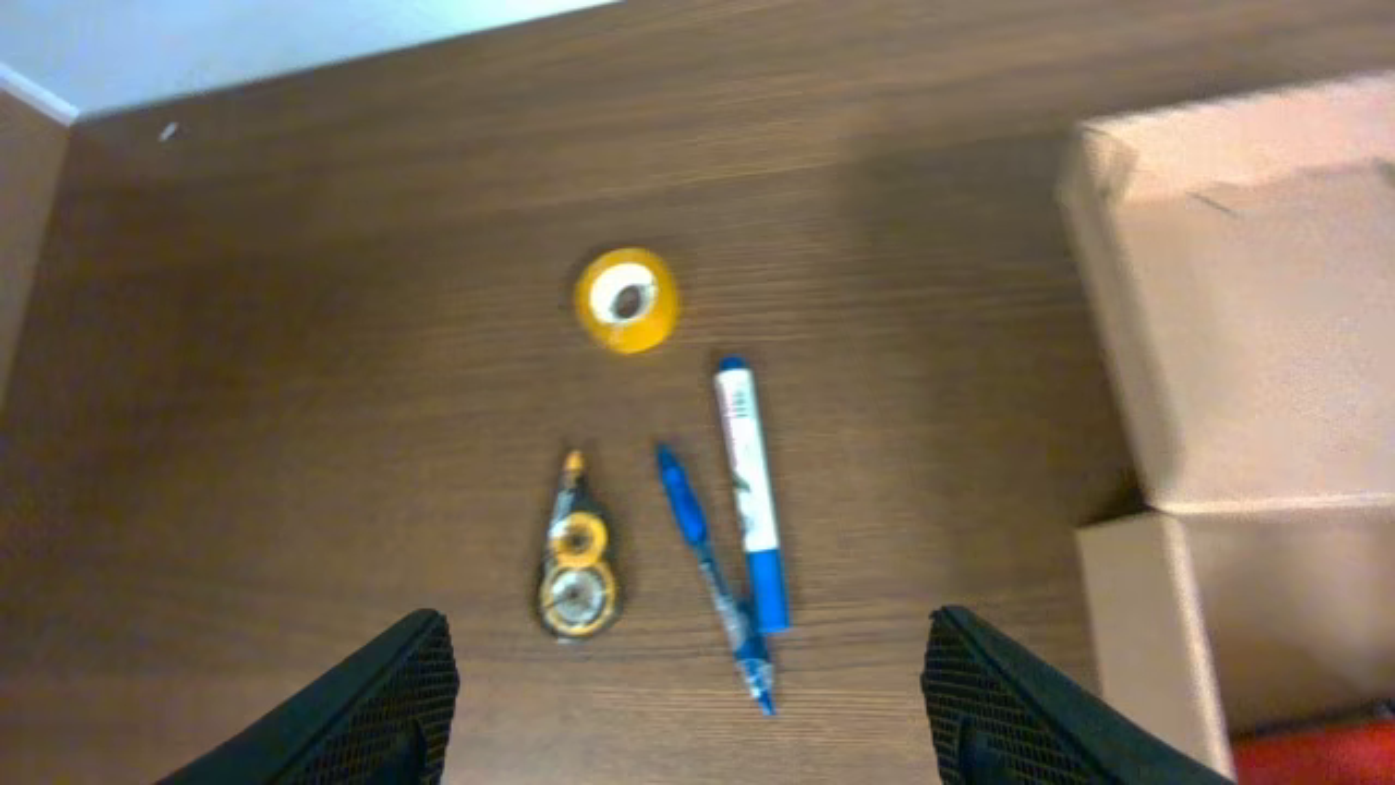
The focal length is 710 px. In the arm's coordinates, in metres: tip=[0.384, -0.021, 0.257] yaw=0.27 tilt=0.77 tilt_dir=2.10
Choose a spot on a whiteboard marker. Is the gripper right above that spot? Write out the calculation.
Whiteboard marker: at (737, 406)
Where the gripper would land: (828, 613)
Error right in the picture ≈ -0.041 m
Error up in the picture ≈ 0.103 m
Picture right, in the arm's axes = (cos(yaw), sin(yaw)) = (cos(0.27), sin(0.27)) = (0.964, 0.267)
Picture up, in the arm's axes = (-sin(yaw), cos(yaw)) = (-0.267, 0.964)
Move = error right * picture right + error up * picture up = -0.041 * (0.964, 0.267) + 0.103 * (-0.267, 0.964) = (-0.067, 0.088) m
Goal = tip + move = (0.384, -0.021) + (-0.067, 0.088) = (0.317, 0.067) m
Length of the move = sqrt((-0.067)^2 + 0.088^2) = 0.111 m
Lined up (within 0.02 m)? 0.111 >= 0.02, so no
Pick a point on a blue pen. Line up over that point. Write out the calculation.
Blue pen: at (748, 644)
Where the gripper would land: (828, 613)
Error right in the picture ≈ -0.038 m
Error up in the picture ≈ -0.014 m
Picture right, in the arm's axes = (cos(yaw), sin(yaw)) = (cos(0.27), sin(0.27)) = (0.964, 0.267)
Picture up, in the arm's axes = (-sin(yaw), cos(yaw)) = (-0.267, 0.964)
Move = error right * picture right + error up * picture up = -0.038 * (0.964, 0.267) + (-0.014) * (-0.267, 0.964) = (-0.033, -0.024) m
Goal = tip + move = (0.384, -0.021) + (-0.033, -0.024) = (0.351, -0.045) m
Length of the move = sqrt((-0.033)^2 + (-0.024)^2) = 0.041 m
Lined up to begin with (within 0.02 m)? 0.041 >= 0.02, so no
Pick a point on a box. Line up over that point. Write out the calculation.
Box: at (1228, 195)
Where the gripper would land: (828, 613)
Error right in the picture ≈ 0.169 m
Error up in the picture ≈ 0.161 m
Picture right, in the arm's axes = (cos(yaw), sin(yaw)) = (cos(0.27), sin(0.27)) = (0.964, 0.267)
Picture up, in the arm's axes = (-sin(yaw), cos(yaw)) = (-0.267, 0.964)
Move = error right * picture right + error up * picture up = 0.169 * (0.964, 0.267) + 0.161 * (-0.267, 0.964) = (0.120, 0.200) m
Goal = tip + move = (0.384, -0.021) + (0.120, 0.200) = (0.504, 0.179) m
Length of the move = sqrt(0.120^2 + 0.200^2) = 0.233 m
Lined up to begin with (within 0.02 m)? 0.233 >= 0.02, so no
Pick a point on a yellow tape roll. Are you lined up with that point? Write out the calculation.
Yellow tape roll: at (626, 291)
Where the gripper would land: (828, 613)
Error right in the picture ≈ -0.108 m
Error up in the picture ≈ 0.178 m
Picture right, in the arm's axes = (cos(yaw), sin(yaw)) = (cos(0.27), sin(0.27)) = (0.964, 0.267)
Picture up, in the arm's axes = (-sin(yaw), cos(yaw)) = (-0.267, 0.964)
Move = error right * picture right + error up * picture up = -0.108 * (0.964, 0.267) + 0.178 * (-0.267, 0.964) = (-0.152, 0.143) m
Goal = tip + move = (0.384, -0.021) + (-0.152, 0.143) = (0.232, 0.122) m
Length of the move = sqrt((-0.152)^2 + 0.143^2) = 0.209 m
Lined up (within 0.02 m)? 0.209 >= 0.02, so no
